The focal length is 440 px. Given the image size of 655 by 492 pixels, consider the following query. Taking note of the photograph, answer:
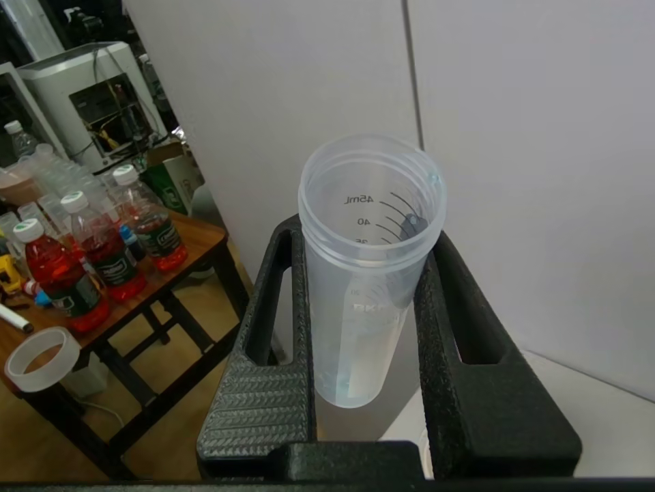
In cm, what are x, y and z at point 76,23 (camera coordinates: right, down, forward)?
(-137.3, -121.2, 235.7)

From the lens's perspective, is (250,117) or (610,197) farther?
(250,117)

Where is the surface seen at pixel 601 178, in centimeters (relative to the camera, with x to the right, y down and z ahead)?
(18.9, -4.7, 30.3)

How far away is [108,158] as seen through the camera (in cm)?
243.5

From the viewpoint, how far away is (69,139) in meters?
2.273

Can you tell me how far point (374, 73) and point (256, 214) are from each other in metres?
0.361

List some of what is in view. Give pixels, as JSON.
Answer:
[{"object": "empty clear graduated tube", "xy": [361, 301]}]

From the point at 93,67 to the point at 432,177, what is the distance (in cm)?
264.7

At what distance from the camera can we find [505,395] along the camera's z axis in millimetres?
72

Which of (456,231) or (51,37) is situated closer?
(456,231)

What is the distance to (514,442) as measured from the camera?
0.065 metres

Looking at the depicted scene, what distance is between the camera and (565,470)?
0.065 m

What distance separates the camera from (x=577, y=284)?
374 millimetres

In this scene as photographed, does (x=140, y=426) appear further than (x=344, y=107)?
Yes

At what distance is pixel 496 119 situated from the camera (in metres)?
0.326

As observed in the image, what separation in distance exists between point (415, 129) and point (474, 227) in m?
0.107

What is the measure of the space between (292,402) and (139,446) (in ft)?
5.131

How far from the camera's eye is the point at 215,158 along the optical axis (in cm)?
65.2
